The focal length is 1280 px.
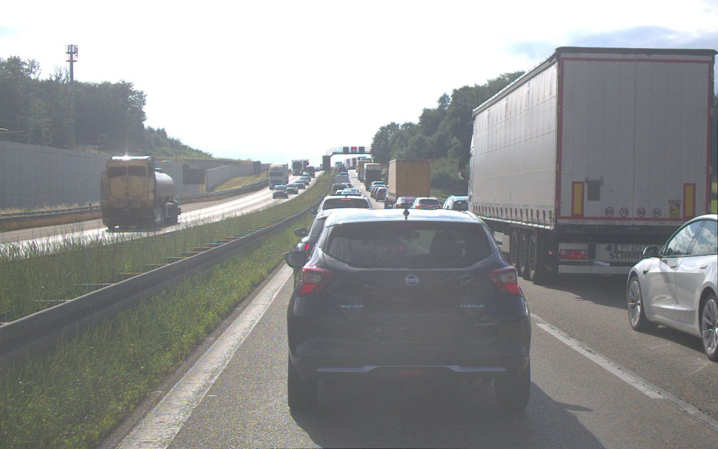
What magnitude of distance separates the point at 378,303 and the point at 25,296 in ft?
8.30

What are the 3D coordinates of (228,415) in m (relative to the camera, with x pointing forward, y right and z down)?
(9.16, -0.92, 1.38)

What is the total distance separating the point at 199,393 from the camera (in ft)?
33.3

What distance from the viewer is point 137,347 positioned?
10.8 metres

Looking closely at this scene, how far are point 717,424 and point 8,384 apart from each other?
4.83 meters

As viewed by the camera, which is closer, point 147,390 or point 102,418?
point 102,418

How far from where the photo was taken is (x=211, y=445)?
8.05 metres

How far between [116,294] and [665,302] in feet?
20.9

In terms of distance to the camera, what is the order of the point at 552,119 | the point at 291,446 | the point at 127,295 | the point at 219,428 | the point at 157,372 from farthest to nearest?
the point at 552,119, the point at 127,295, the point at 157,372, the point at 219,428, the point at 291,446

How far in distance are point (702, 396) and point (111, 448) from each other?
193 inches

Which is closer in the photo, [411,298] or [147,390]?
[411,298]

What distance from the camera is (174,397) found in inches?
391

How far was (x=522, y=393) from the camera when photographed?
8978mm

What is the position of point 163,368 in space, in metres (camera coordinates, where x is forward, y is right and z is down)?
(11.40, -1.72, 1.31)

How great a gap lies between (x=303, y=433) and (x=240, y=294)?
10358 millimetres

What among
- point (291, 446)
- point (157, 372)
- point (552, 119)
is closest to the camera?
point (291, 446)

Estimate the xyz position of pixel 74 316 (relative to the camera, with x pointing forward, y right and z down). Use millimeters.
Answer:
(9762, -2149, 730)

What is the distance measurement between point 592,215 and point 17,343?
45.9 ft

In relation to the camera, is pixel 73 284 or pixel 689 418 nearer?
pixel 689 418

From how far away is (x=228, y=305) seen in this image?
16.8 m

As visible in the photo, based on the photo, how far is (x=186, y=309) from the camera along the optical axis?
14.1 m

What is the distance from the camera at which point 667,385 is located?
35.6ft

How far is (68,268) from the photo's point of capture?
39.4ft
